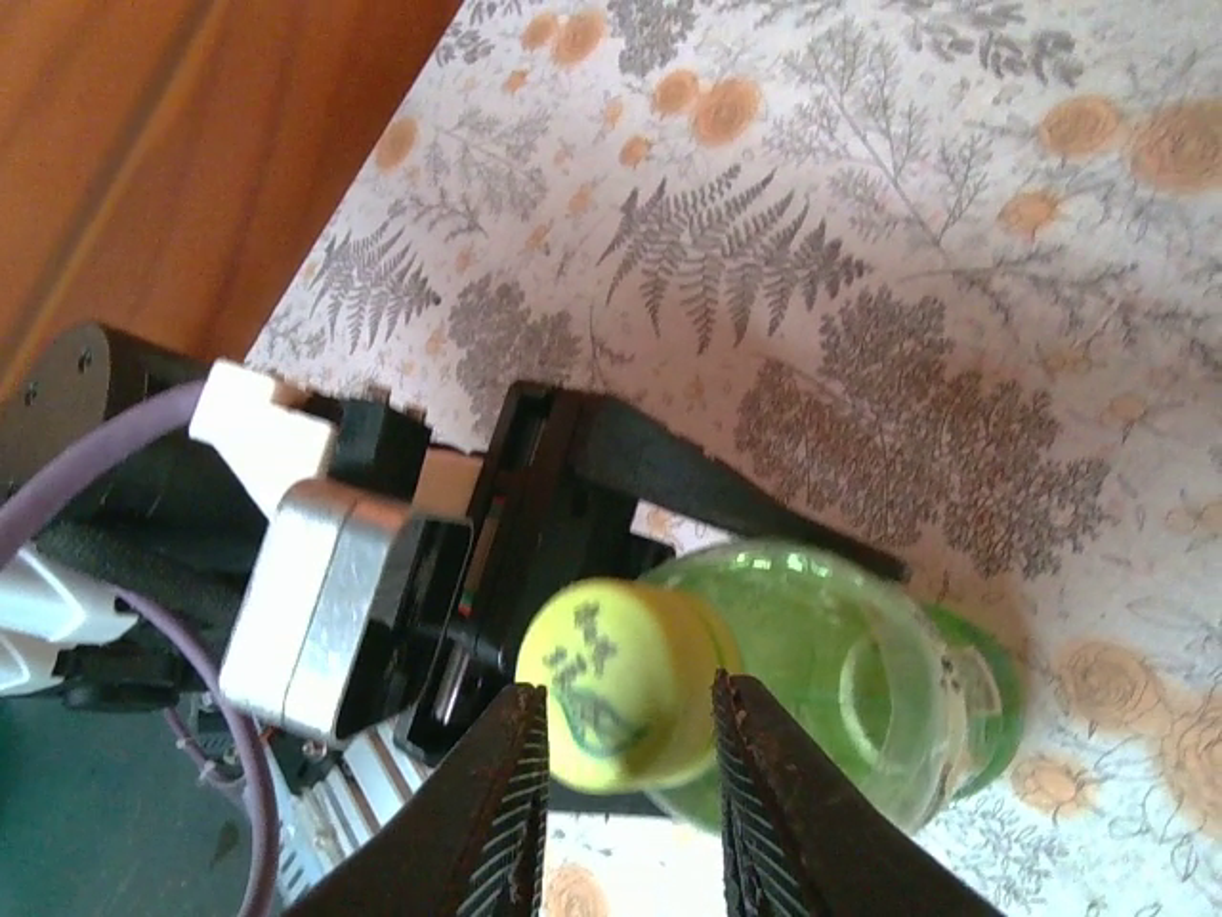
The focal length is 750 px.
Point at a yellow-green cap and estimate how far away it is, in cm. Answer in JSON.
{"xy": [625, 658], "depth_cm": 10.3}
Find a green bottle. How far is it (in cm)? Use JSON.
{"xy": [902, 688], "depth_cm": 14.2}
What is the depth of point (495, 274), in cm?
47.5
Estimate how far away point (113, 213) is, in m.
0.566
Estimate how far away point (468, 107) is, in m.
0.535
